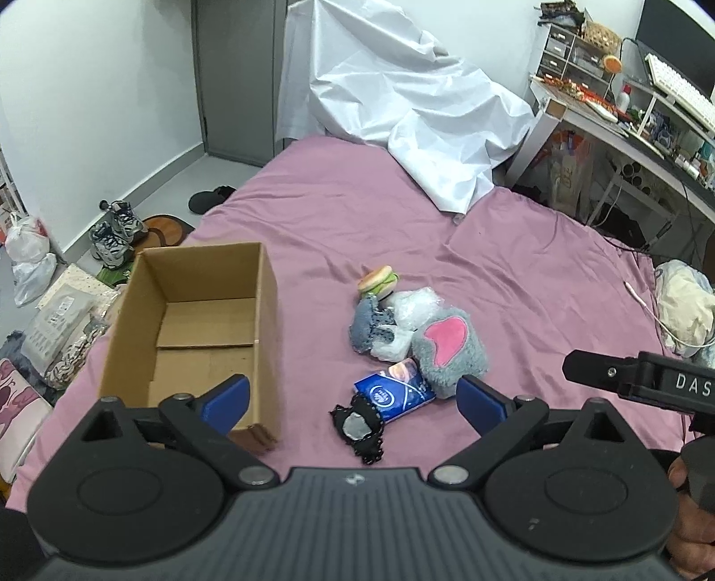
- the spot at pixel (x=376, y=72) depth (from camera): 27.4 inches.
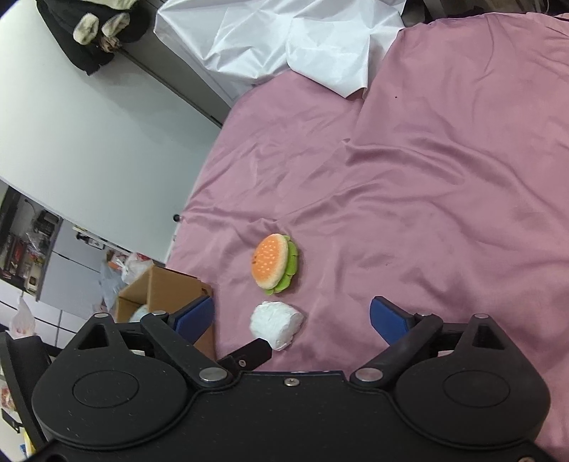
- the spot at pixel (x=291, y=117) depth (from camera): 15.5 inches.
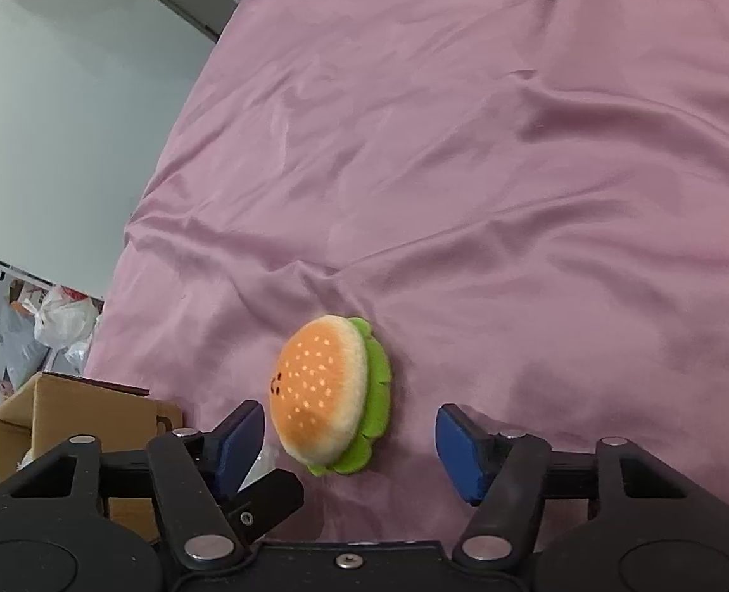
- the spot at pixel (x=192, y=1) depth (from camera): 46.5 inches.
